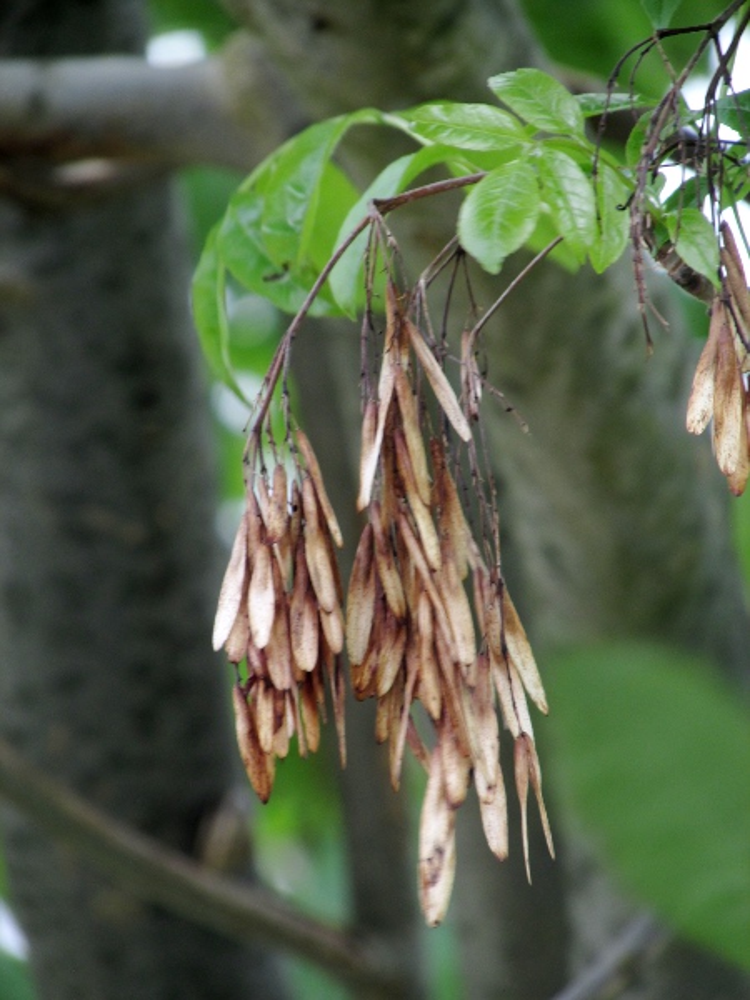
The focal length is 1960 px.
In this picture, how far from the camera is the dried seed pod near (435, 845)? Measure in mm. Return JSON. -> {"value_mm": 410}
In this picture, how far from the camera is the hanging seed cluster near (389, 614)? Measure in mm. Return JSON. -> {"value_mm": 430}
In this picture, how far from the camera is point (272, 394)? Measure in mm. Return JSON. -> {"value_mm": 452}
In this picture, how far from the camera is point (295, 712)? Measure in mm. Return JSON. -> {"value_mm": 434}
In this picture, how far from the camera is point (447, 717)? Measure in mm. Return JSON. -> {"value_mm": 420}
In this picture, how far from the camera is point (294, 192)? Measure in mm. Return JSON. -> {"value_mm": 544}
